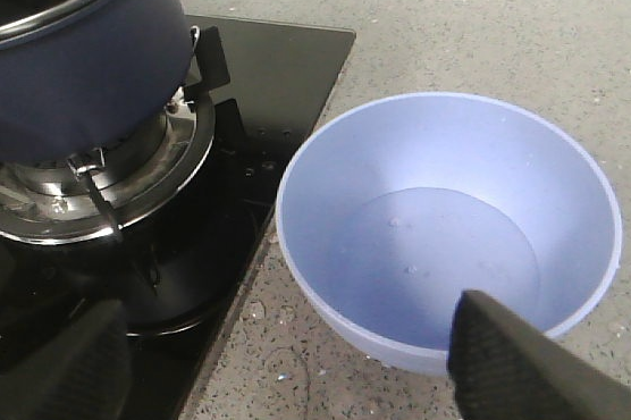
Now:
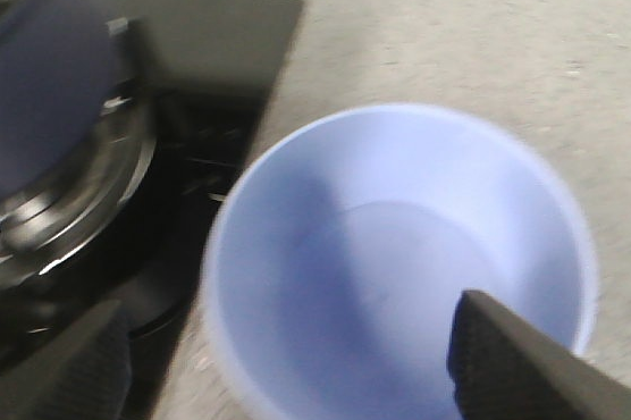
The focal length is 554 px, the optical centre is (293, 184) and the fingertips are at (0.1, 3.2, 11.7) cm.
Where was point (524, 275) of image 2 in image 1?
[553, 253]
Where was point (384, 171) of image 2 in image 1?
[426, 158]
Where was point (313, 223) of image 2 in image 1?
[361, 201]
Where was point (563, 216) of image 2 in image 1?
[603, 190]
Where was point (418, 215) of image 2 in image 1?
[456, 197]
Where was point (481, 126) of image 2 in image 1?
[523, 112]
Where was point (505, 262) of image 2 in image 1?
[536, 241]
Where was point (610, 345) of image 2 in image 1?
out of view
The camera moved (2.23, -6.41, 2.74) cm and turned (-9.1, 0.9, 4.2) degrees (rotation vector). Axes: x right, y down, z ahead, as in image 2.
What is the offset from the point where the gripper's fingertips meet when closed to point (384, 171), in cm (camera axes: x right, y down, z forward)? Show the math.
Match in image 1: (426, 158)
Lens distortion: small
Without the rotation = (426, 158) rotated by (9.1, -0.9, -4.2) degrees = (414, 59)
Disparity in y = 59 - 171 = -112 px
Pixels from centre = 59 - 184 = -125 px
Depth = (focal length * move down - pixels from centre * move ahead) / disparity = (554 * (-6.41) - (-125) * 2.74) / (-112) = (-3551.14 - (-342.5)) / (-112) = -3208.64 / (-112) = 28.6 cm
Right of the camera = (x - centre x) * depth / focal length = (384 - 293) * 28.6 / 554 = 4.7 cm
Down from the camera = (y - centre y) * depth / focal length = (171 - 184) * 28.6 / 554 = -0.7 cm
Offset = (right, down, depth) - fingertips = (4.7, -0.7, 28.6) - (0.1, 3.2, 11.7) = (4.6, -3.9, 16.9) cm
Between the fingers? no
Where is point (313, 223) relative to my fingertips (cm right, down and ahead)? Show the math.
Match in image 1: (361, 201)
Lens distortion: small
Without the rotation = (361, 201) rotated by (9.1, -0.9, -4.2) degrees = (351, 108)
Disparity in y = 108 - 223 = -115 px
Pixels from centre = 108 - 184 = -76 px
Depth = (focal length * move down - pixels from centre * move ahead) / disparity = (554 * (-6.41) - (-76) * 2.74) / (-115) = (-3551.14 - (-208.24)) / (-115) = -3342.9 / (-115) = 29.1 cm
Right of the camera = (x - centre x) * depth / focal length = (313 - 293) * 29.1 / 554 = 1.1 cm
Down from the camera = (y - centre y) * depth / focal length = (223 - 184) * 29.1 / 554 = 2.0 cm
Offset = (right, down, depth) - fingertips = (1.1, 2.0, 29.1) - (0.1, 3.2, 11.7) = (1.0, -1.2, 17.4) cm
Between the fingers? no
